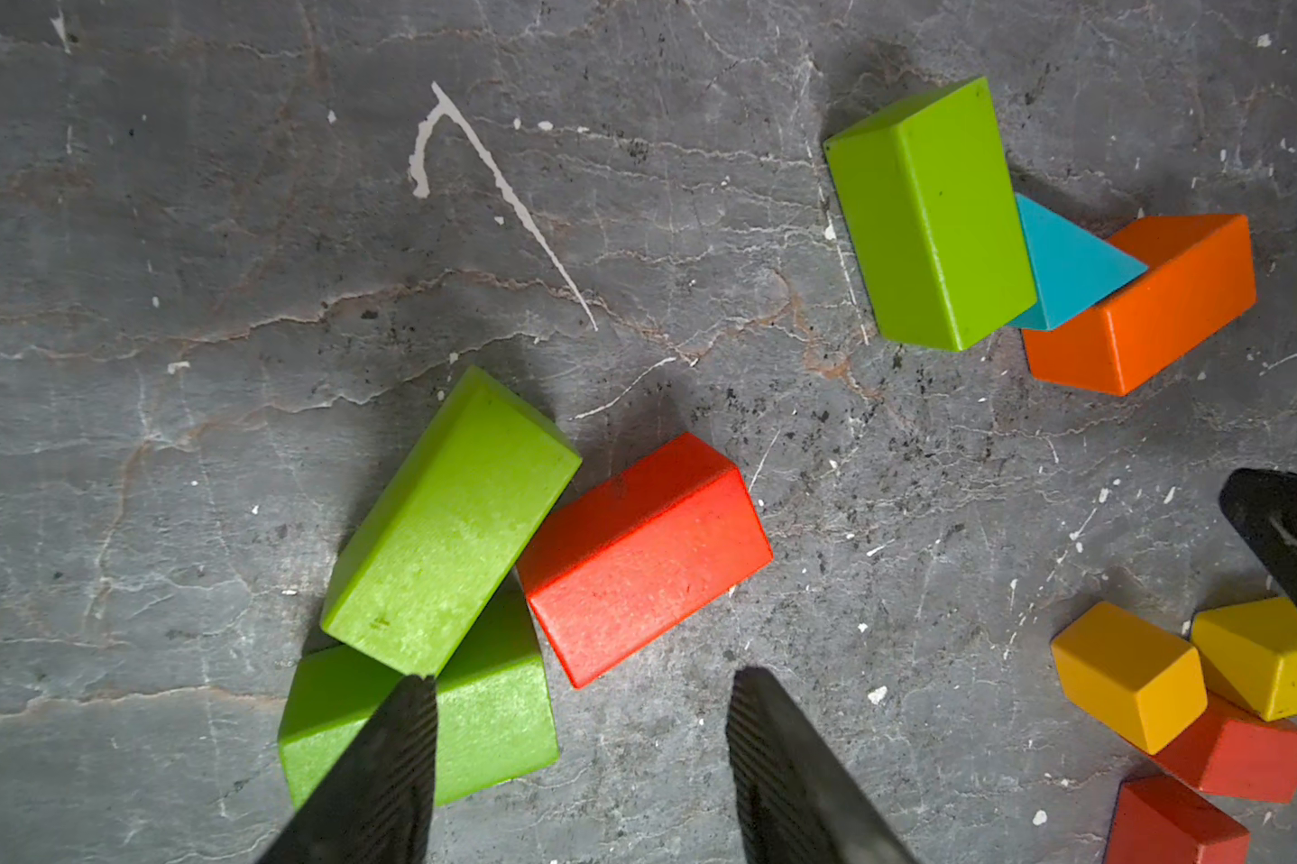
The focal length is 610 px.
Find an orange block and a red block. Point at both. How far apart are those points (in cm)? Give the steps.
Orange block: pixel (1117, 344), depth ≈ 17.7 cm
Red block: pixel (654, 543), depth ≈ 14.8 cm
Gap across the image ≈ 14.6 cm
Depth gap = 17.7 - 14.8 = 2.9 cm
Straight-line distance = √(gap across the image² + depth gap²) = √(14.6² + 2.9²) = 14.9 cm
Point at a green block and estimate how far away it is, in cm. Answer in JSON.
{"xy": [919, 163], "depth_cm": 14.9}
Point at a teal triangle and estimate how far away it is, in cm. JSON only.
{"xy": [1081, 269], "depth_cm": 16.8}
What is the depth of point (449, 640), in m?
0.138
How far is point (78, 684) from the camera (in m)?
0.146
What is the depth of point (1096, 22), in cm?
19.2
